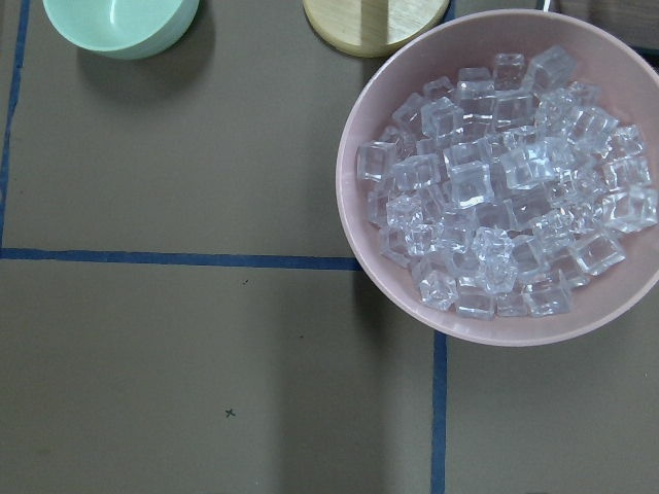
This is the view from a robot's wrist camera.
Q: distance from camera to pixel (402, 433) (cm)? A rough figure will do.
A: 37
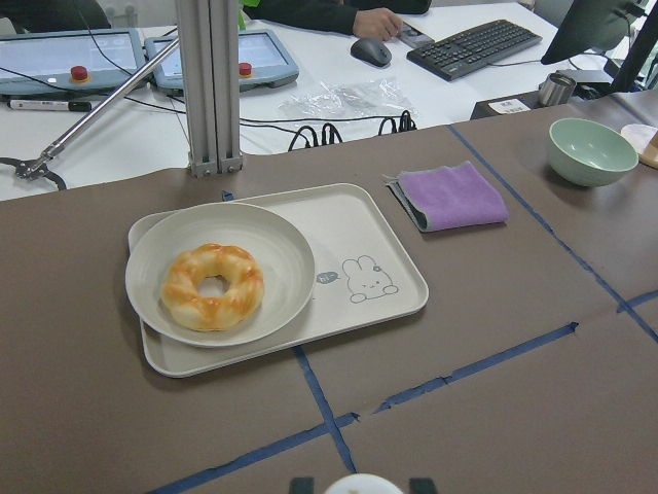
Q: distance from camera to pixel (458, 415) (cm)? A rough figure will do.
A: 46
